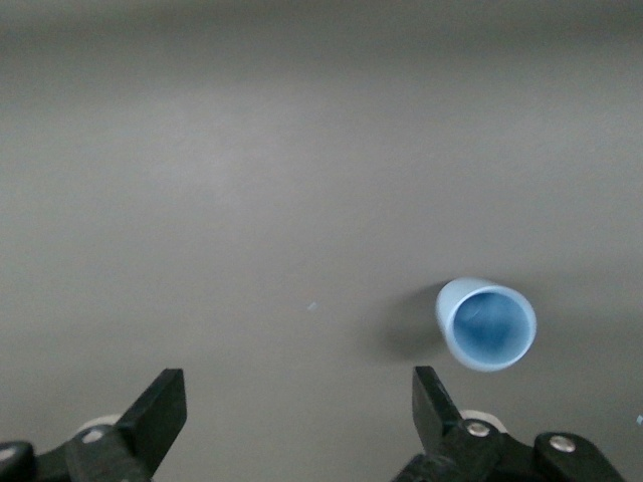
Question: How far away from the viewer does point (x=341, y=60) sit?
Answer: about 44.6 centimeters

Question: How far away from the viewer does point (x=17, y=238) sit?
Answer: about 49.5 centimeters

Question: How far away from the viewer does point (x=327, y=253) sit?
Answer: about 47.0 centimeters

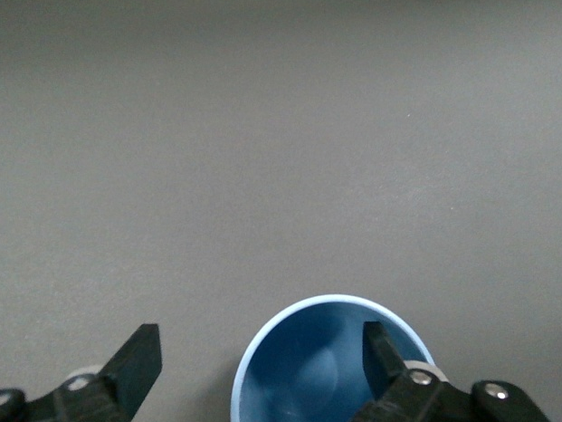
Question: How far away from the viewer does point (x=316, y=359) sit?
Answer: about 22.2 centimeters

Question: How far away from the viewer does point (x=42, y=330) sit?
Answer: about 22.0 centimeters

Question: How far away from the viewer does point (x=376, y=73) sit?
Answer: about 31.8 centimeters

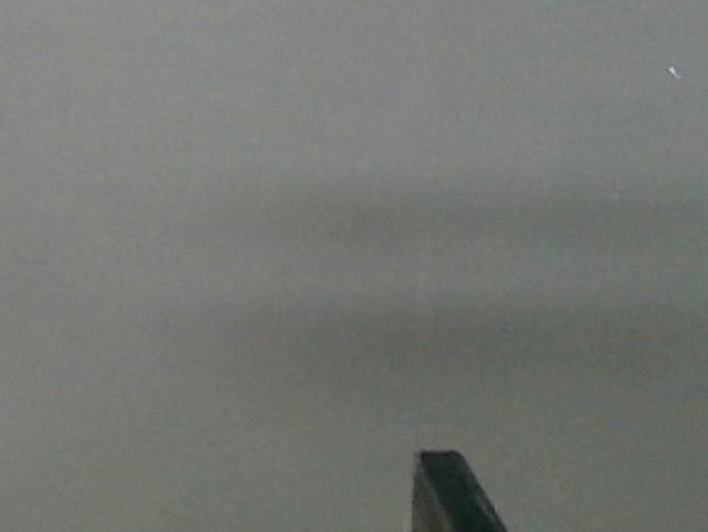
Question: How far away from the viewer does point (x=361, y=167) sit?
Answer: about 56.6 centimeters

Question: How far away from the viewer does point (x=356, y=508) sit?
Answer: about 64.1 centimeters

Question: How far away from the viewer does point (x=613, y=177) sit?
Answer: about 58.5 centimeters

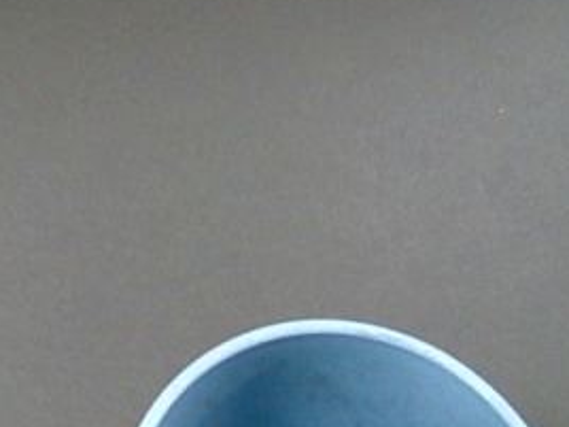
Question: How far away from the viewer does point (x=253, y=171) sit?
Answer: about 32.7 centimeters

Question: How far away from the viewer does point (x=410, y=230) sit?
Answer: about 33.2 centimeters

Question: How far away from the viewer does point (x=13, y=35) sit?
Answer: about 32.8 centimeters

